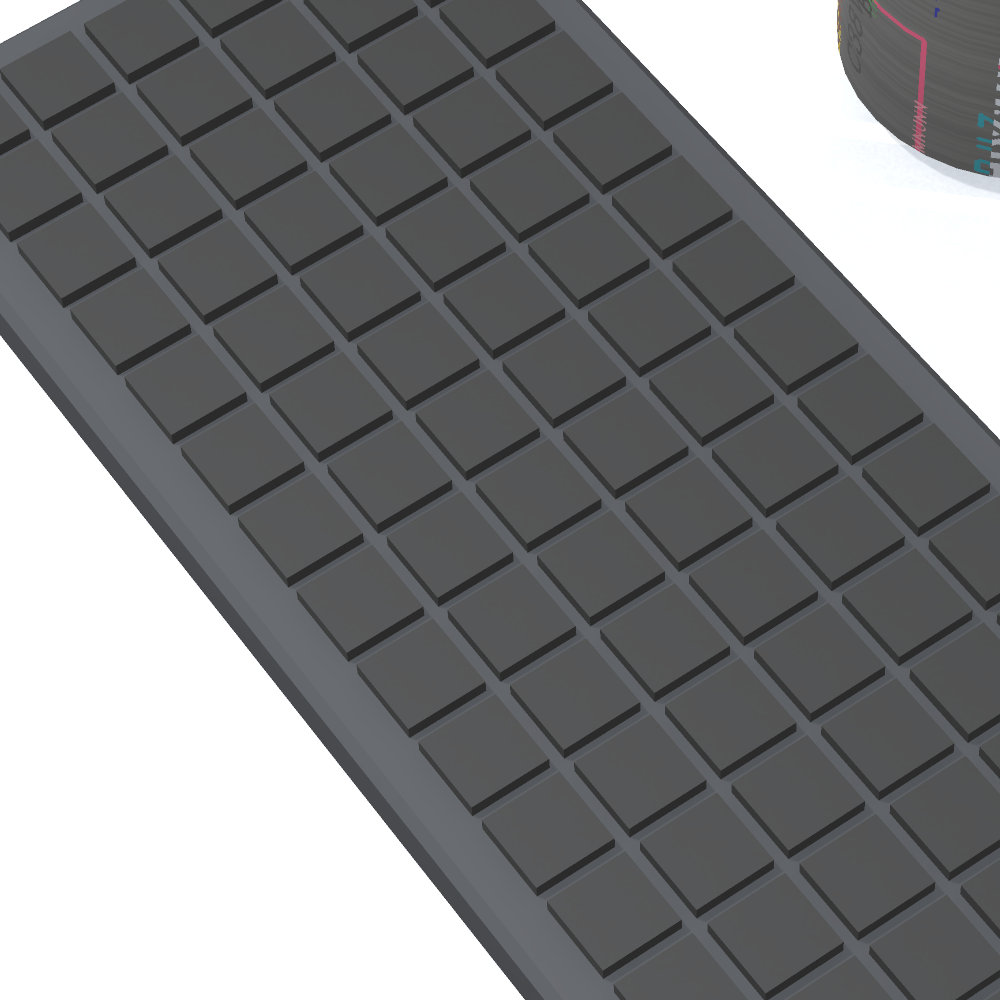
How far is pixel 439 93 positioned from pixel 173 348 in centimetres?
7.5

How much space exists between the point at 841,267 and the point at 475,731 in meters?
0.13

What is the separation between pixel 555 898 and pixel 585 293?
12.5cm

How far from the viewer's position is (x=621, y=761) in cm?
69.9

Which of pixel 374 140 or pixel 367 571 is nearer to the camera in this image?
pixel 367 571

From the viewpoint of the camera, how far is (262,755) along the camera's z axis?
0.72 m

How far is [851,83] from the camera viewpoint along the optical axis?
79.3 centimetres

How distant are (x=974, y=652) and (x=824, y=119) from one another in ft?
0.44

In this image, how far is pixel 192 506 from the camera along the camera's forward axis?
73.6cm

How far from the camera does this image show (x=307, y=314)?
75.5cm

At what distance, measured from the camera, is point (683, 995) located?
26.54 inches

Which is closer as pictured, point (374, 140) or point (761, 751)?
point (761, 751)

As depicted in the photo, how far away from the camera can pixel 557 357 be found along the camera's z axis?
747mm

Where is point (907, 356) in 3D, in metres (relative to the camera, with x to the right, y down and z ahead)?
(0.074, -0.026, 0.747)

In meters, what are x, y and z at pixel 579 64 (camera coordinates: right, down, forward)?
(0.015, -0.083, 0.785)

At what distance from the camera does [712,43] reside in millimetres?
809

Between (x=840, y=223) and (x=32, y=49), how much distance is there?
159 mm

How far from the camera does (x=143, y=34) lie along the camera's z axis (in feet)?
2.60

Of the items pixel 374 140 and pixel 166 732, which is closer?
pixel 166 732

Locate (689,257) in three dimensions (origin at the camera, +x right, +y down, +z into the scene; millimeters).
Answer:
(35, -44, 758)

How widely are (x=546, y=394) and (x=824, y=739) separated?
0.280 feet
